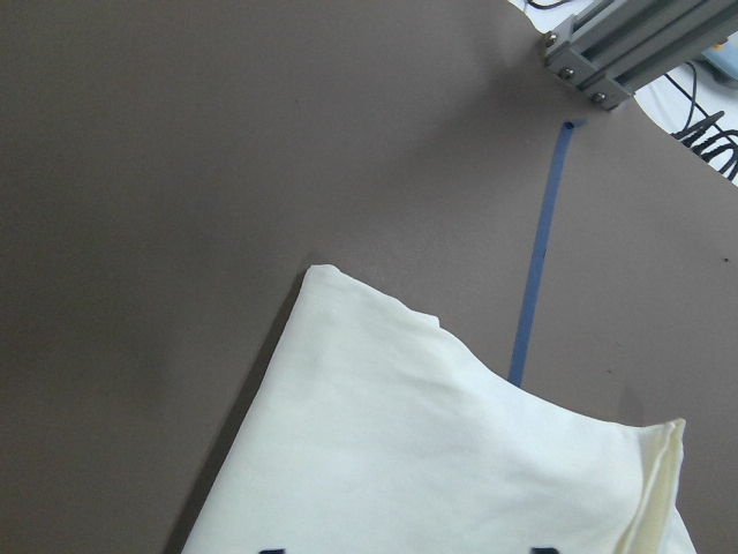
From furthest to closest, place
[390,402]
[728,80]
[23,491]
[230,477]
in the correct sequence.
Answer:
1. [728,80]
2. [390,402]
3. [230,477]
4. [23,491]

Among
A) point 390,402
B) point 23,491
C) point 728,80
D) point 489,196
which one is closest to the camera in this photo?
point 23,491

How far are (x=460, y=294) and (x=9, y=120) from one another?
9.01 inches

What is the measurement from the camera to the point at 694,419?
373 mm

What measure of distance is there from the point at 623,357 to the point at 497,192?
0.138m

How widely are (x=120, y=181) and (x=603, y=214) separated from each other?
0.307m

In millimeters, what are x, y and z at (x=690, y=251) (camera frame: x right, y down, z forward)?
(248, -22, 414)

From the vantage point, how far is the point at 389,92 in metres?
0.311

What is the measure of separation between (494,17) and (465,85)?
67 millimetres

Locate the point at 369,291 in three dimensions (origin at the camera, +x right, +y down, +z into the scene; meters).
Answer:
(0.000, 0.006, 0.269)

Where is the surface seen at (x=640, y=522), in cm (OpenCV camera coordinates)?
(16.4, 14.7, 32.4)

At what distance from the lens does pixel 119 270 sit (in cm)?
22.5

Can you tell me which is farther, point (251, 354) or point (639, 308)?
point (639, 308)

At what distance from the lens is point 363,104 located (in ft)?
0.989

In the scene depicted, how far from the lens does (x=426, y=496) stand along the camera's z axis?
0.266 m

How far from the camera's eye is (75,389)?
8.20 inches

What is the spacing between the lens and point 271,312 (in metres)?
0.251

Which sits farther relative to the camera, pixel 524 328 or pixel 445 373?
pixel 524 328

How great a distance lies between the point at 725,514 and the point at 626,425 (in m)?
0.110

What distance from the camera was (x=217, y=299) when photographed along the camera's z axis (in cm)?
24.1

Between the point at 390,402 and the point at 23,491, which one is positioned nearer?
the point at 23,491

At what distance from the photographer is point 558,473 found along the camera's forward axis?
293 mm

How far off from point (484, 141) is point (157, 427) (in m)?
0.248
